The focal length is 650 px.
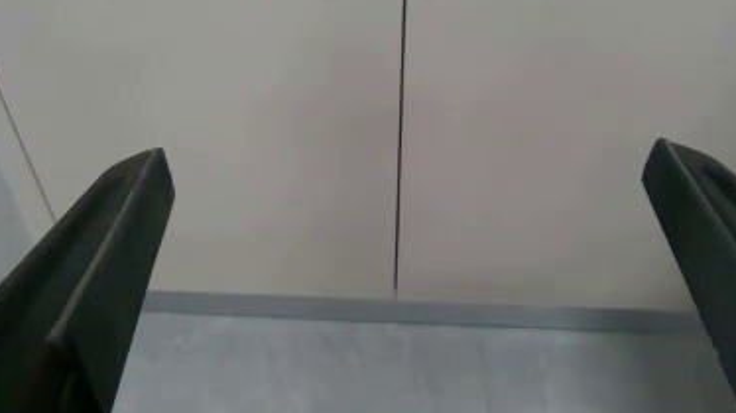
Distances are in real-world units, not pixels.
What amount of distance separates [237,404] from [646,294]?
524mm

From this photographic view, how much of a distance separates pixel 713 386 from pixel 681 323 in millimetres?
91

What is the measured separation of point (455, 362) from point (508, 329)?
0.097 meters

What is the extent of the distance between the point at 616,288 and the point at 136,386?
62.0cm

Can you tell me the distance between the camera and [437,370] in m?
0.850

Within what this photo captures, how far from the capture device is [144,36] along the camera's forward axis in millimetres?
558

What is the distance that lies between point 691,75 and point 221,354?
661 millimetres

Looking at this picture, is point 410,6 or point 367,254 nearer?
point 410,6

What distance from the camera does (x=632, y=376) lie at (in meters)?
0.836

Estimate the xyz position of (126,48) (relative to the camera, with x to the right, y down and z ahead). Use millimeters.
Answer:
(-218, -143, 566)

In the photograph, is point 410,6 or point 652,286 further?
point 652,286

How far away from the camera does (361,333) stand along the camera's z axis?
897 mm

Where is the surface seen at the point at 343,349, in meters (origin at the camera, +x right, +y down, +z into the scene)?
(-0.035, 0.196, 0.878)

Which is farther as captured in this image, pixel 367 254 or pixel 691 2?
pixel 367 254

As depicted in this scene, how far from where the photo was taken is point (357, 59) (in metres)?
0.563

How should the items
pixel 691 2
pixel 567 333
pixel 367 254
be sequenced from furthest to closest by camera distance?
pixel 567 333, pixel 367 254, pixel 691 2

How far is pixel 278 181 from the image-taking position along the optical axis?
2.193 feet

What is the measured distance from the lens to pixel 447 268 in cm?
74.9

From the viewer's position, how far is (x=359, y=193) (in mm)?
674

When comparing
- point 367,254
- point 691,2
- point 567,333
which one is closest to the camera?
point 691,2

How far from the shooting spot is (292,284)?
778mm

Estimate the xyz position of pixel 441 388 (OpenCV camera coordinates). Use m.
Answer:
(0.095, 0.236, 0.829)

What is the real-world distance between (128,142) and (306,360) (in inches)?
15.29
